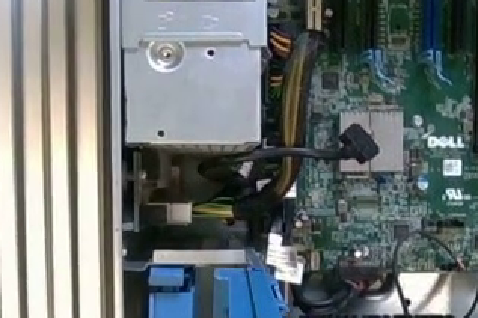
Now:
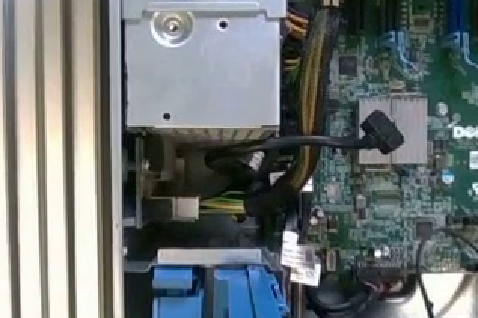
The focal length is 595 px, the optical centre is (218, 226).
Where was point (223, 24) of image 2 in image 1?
[211, 53]
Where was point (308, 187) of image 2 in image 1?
[291, 193]
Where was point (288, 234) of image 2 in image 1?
[273, 236]
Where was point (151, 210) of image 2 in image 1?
[148, 215]
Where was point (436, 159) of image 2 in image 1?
[412, 166]
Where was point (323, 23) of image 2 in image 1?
[303, 45]
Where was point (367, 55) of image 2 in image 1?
[347, 71]
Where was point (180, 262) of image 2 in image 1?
[174, 262]
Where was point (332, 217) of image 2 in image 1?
[316, 220]
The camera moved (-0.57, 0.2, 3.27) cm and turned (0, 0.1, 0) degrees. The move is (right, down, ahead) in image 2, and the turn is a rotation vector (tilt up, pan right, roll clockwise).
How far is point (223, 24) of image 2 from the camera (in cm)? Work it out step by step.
Match in image 1: (211, 53)
Lens distortion: small
With the camera's turn undone = (211, 53) rotated by (0, -0.1, 0) degrees = (210, 53)
Disparity in y = 53 - 24 = 29 px
Pixels from centre = 53 - 226 = -173 px
Depth = (focal length * move down - pixels from centre * move ahead) / disparity = (595 * 0.2 - (-173) * 3.27) / 29 = (119 - (-565.71)) / 29 = 684.71 / 29 = 23.6 cm
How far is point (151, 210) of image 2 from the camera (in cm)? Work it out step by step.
Match in image 1: (148, 215)
Lens distortion: small
With the camera's turn undone = (148, 215) rotated by (0, -0.1, 0) degrees = (147, 215)
Disparity in y = 215 - 210 = 5 px, too small to triangulate
Estimated depth ≈ 27.7 cm
